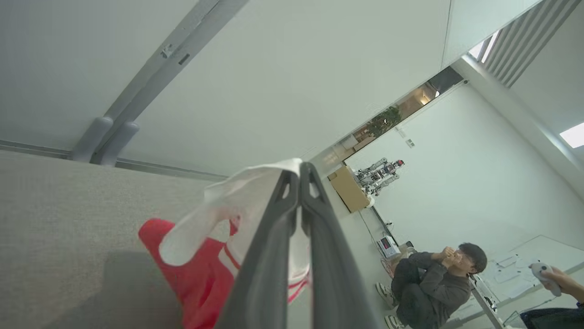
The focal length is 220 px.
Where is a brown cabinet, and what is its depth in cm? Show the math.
Position in the image: (349, 188)
Edges: (336, 171), (361, 209)
Size in pixels = √((361 - 336)² + (209 - 171)²) = 45 px
True size ≈ 59.5 cm
Distance from the camera = focal length · true size / size in pixels = 220 · 59.5 / 45 = 290.9 cm
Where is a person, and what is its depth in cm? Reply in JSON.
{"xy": [429, 283], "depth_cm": 162.5}
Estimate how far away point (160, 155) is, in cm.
76.4
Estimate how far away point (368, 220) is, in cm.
350.7
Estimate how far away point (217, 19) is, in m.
0.49
